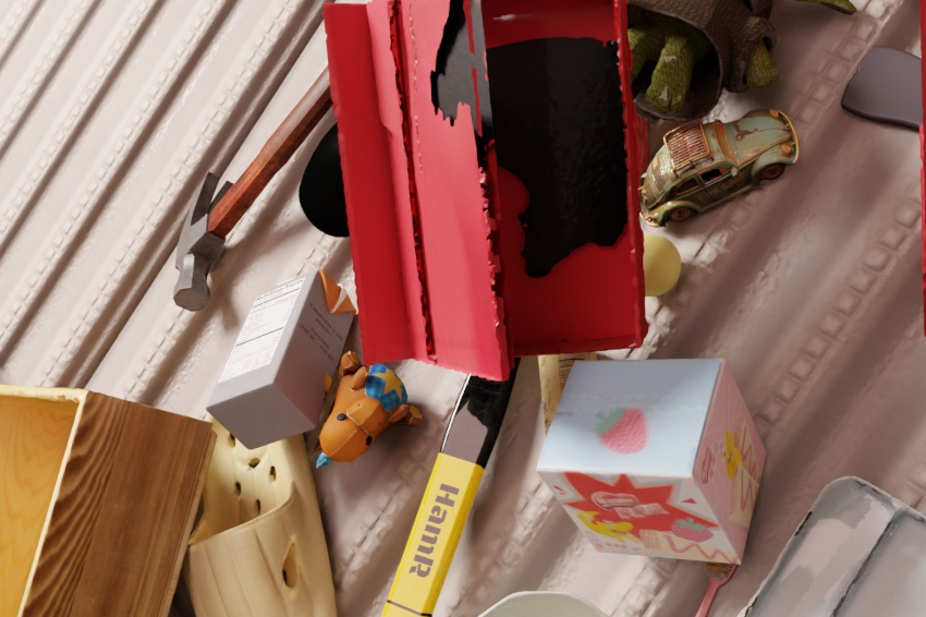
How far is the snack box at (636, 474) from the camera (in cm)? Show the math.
Opposite edges: (537, 462), (765, 461)
Actual size ≈ 12.8 cm
Size in pixels = √((765 - 537)² + (462 - 461)²) = 228 px
Focal length ≈ 1000 px
Depth = focal length × actual size / size in pixels = 1000 × 12.8 / 228 = 56.1 cm
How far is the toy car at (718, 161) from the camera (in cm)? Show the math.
Opposite edges: (639, 191), (794, 127)
Actual size ≈ 10.7 cm
Size in pixels = √((794 - 639)² + (191 - 127)²) = 168 px
Depth = focal length × actual size / size in pixels = 1000 × 10.7 / 168 = 63.7 cm
